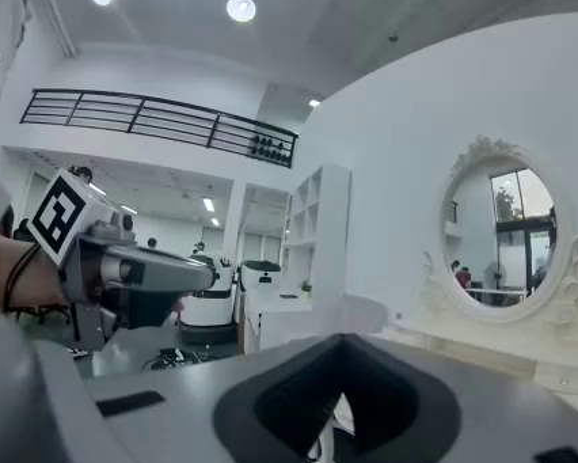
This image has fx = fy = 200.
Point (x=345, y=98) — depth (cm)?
208.5
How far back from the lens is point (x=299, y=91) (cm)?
424.9
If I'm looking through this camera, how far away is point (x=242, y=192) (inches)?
133.9
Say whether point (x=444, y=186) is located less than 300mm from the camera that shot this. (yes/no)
No
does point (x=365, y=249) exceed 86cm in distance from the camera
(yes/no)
Yes
